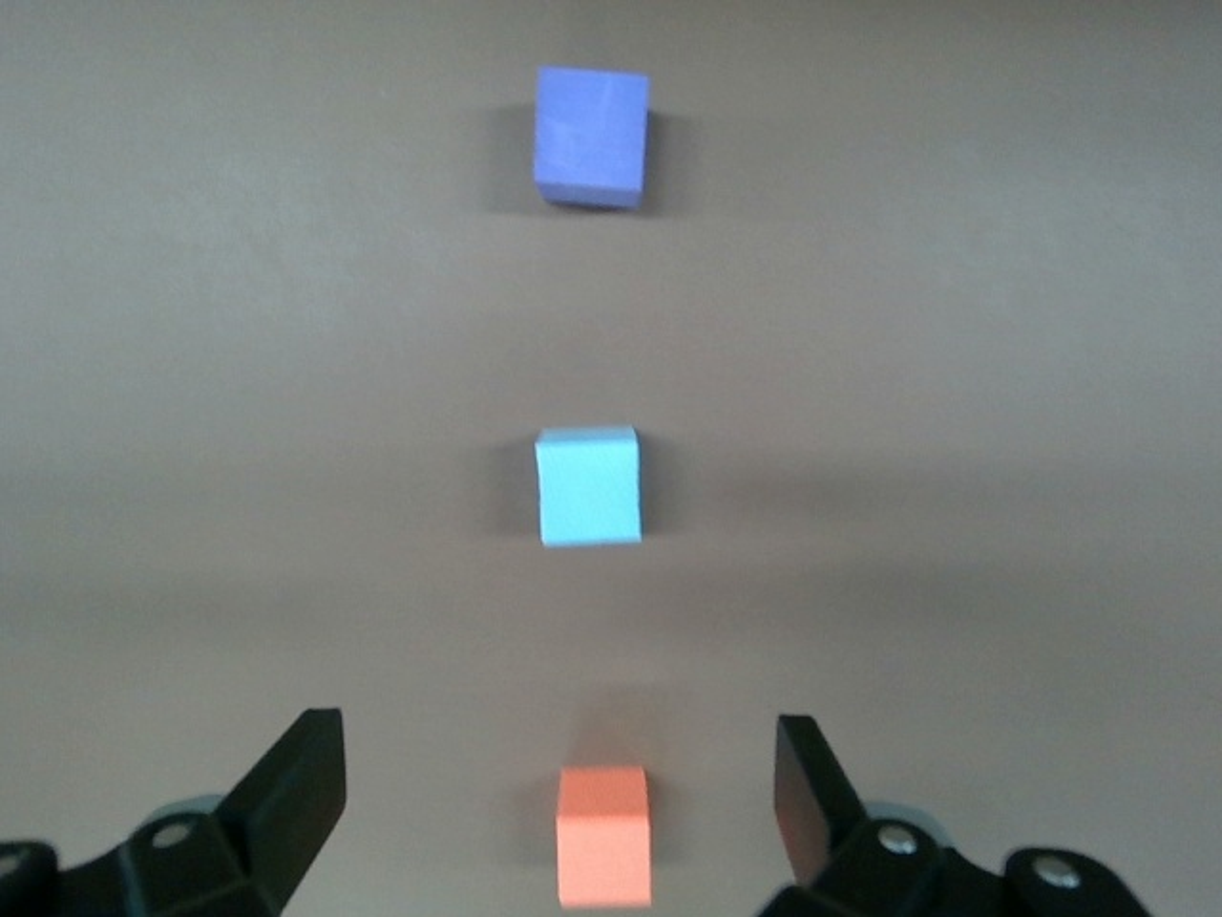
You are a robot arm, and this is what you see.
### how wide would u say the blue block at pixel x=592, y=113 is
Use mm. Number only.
60

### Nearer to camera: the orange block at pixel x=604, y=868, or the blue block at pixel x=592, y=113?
blue block

